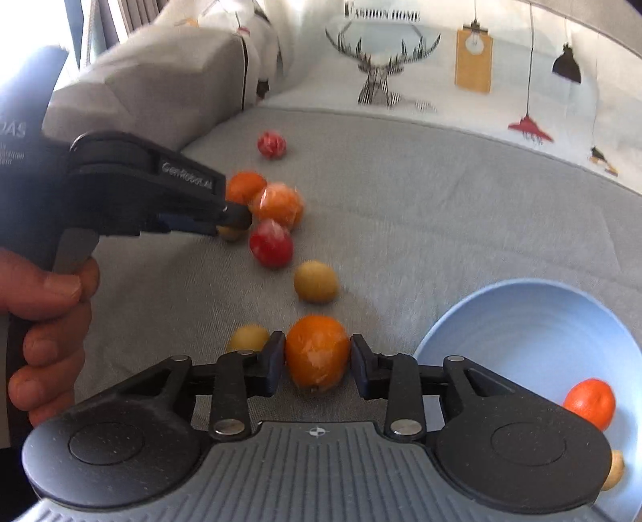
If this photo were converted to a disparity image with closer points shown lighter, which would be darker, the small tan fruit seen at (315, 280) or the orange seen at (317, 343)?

The small tan fruit

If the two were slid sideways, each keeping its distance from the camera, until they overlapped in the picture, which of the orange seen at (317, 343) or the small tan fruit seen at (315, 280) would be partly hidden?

The small tan fruit

